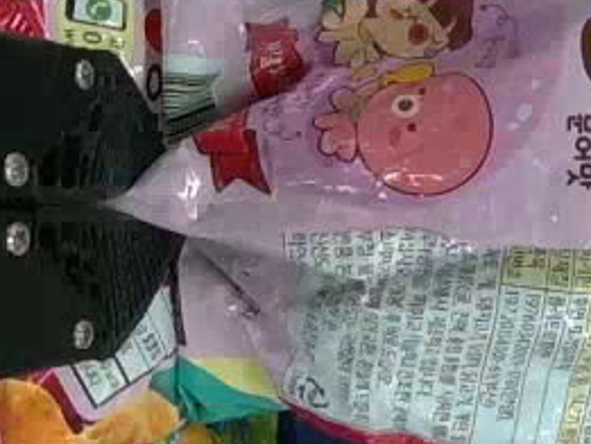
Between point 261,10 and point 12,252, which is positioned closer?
point 12,252

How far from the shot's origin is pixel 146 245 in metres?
0.178

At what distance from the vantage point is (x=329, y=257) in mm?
163

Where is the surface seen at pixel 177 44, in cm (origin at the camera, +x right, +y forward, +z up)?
(-2.4, 19.7, 3.8)

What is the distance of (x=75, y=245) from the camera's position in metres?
0.160

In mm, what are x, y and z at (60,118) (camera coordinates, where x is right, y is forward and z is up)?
(-38, 156, 17)

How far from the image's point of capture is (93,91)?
0.163 m

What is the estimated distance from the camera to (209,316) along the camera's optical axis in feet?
0.640

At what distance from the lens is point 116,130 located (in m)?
0.170

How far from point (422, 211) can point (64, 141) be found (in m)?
0.061

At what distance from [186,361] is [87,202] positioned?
0.051 m

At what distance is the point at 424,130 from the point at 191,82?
60mm

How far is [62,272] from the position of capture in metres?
0.156

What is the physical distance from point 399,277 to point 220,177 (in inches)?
1.49

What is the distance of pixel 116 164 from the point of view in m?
0.171

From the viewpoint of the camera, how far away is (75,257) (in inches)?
6.30

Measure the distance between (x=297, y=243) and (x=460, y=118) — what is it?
38 millimetres

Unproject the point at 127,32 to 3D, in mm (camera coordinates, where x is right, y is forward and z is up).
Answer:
(-35, 202, 41)

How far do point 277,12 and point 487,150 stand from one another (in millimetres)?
66
